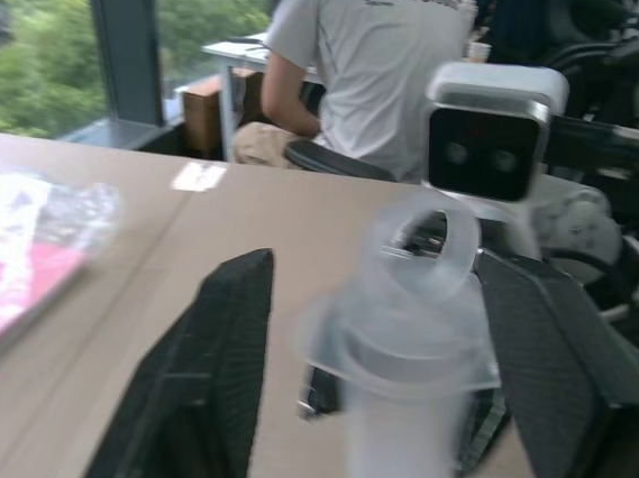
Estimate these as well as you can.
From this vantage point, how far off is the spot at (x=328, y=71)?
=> 95 cm
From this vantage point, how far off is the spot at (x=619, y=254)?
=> 26 cm
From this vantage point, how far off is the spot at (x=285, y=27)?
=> 92 cm
